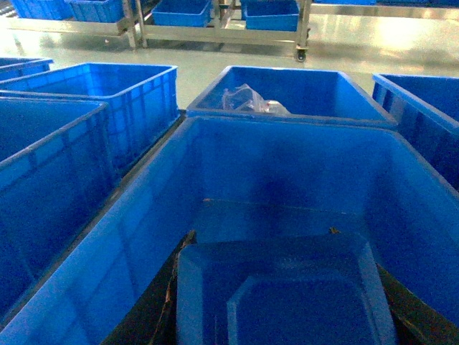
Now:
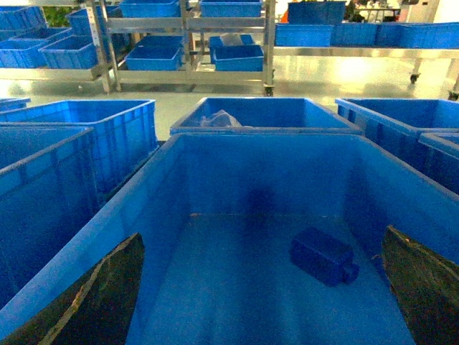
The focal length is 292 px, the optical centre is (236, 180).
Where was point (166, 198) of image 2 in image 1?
[175, 192]
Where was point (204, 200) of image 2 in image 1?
[218, 186]
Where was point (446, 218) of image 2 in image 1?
out of view
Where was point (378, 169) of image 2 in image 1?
[409, 177]
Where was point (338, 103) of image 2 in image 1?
[376, 80]
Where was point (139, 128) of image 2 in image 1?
[159, 98]
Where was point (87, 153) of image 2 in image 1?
[102, 131]
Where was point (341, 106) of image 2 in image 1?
[379, 84]
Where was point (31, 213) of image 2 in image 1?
[42, 198]
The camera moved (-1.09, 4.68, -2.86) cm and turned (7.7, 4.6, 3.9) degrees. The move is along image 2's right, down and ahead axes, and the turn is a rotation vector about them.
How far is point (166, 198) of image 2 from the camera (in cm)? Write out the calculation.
In image 1: (175, 192)
Lens distortion: small
With the camera's turn undone = (175, 192) rotated by (-7.7, -4.6, -3.9) degrees = (151, 238)
Shift in y = 238 − 198 = 40 px
Pixels from centre = 238 − 180 = 58 px
Depth = (focal length × move down − pixels from centre × move ahead) ÷ shift = (292 × 4.68 − 58 × (-2.86)) ÷ 40 = (1366.56 − (-165.88)) ÷ 40 = 1532.44 ÷ 40 = 38.3 cm
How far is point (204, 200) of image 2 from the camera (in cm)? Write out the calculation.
In image 1: (218, 186)
Lens distortion: small
With the camera's turn undone = (218, 186) rotated by (-7.7, -4.6, -3.9) degrees = (196, 228)
Shift in y = 228 − 200 = 28 px
Pixels from centre = 228 − 180 = 48 px
Depth = (focal length × move down − pixels from centre × move ahead) ÷ shift = (292 × 4.68 − 48 × (-2.86)) ÷ 28 = (1366.56 − (-137.28)) ÷ 28 = 1503.84 ÷ 28 = 53.7 cm
